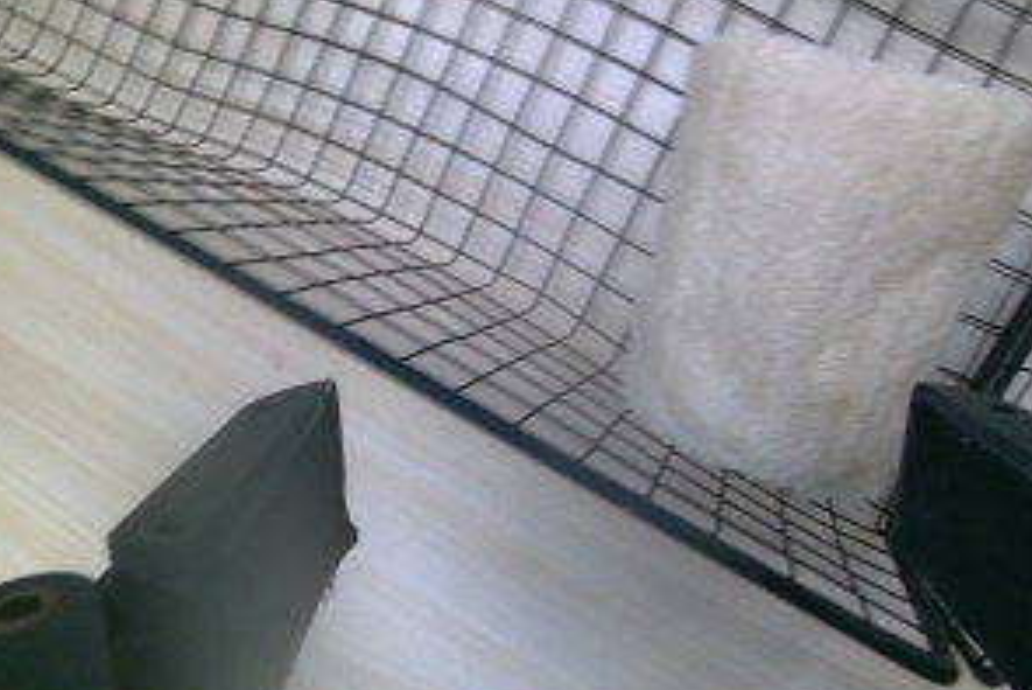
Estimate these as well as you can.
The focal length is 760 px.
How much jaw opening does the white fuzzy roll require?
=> It measures about 5.6 cm.
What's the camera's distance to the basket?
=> It's about 13.5 cm away.
